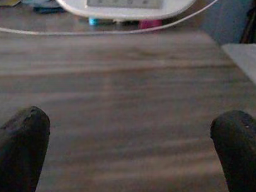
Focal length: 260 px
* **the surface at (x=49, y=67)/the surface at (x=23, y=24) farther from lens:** The surface at (x=23, y=24)
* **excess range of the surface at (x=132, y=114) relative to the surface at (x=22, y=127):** 5 inches
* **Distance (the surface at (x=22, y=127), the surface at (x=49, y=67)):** 9 inches
